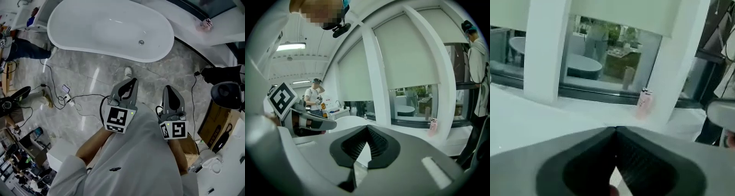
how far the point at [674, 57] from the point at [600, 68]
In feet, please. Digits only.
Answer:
2.4
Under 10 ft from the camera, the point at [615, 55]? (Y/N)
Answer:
Y
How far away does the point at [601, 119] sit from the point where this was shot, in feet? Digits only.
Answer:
3.7
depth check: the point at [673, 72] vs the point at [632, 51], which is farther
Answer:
point at [632, 51]
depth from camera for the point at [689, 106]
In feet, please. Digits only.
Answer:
4.9
